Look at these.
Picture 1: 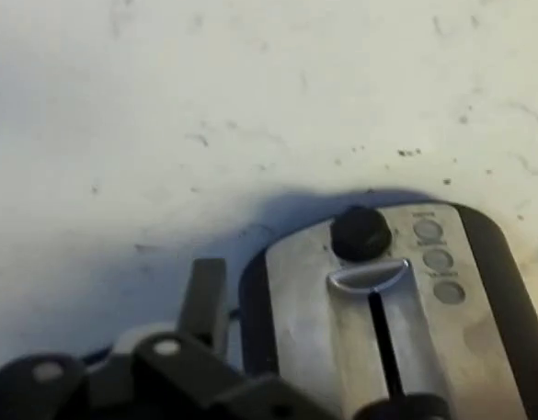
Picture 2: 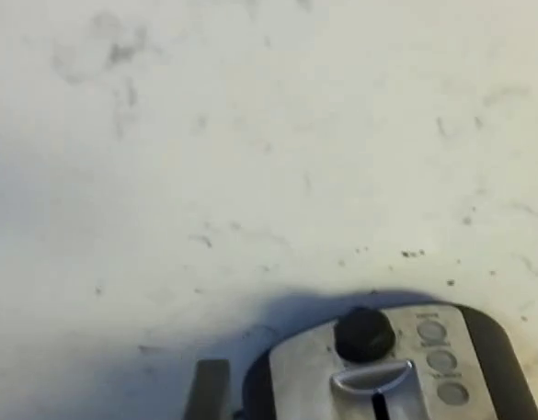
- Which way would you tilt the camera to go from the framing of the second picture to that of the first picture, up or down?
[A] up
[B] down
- B
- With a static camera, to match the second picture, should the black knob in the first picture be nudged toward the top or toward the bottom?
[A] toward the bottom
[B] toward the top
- A
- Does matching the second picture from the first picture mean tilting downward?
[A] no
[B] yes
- A
